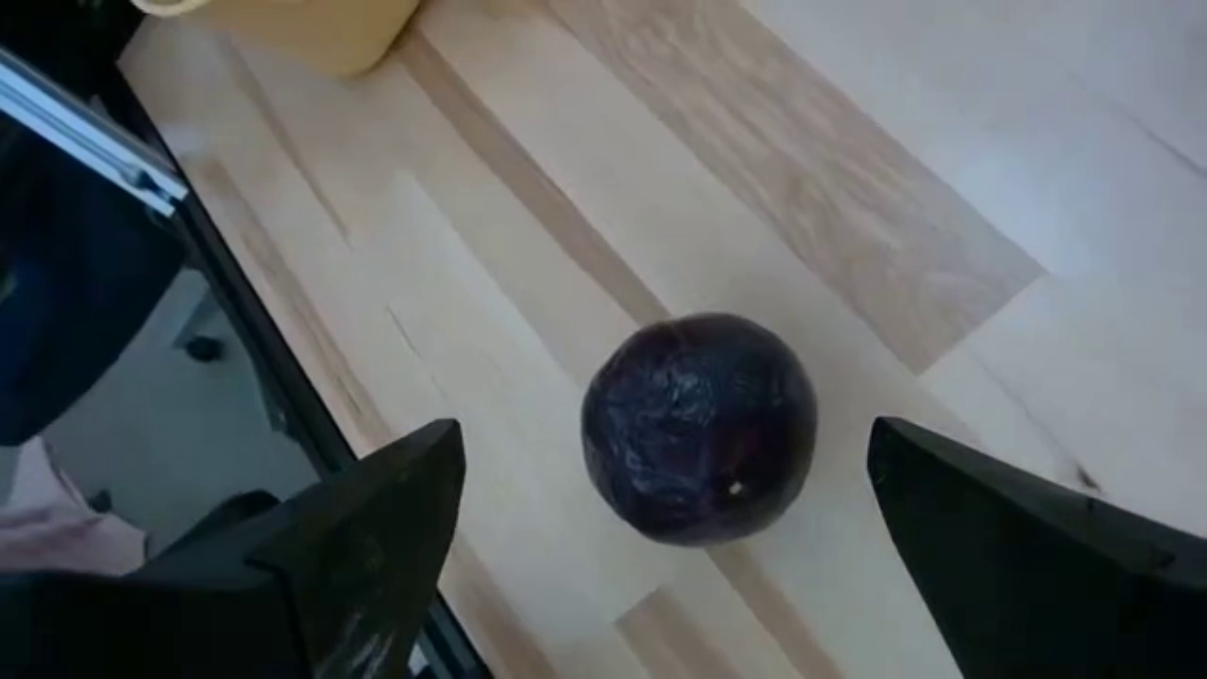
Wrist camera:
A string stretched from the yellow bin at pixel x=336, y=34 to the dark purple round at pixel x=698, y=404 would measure 20.9 cm.
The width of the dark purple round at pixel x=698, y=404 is 6.4 cm.
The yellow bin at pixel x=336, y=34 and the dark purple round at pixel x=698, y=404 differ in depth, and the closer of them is the dark purple round.
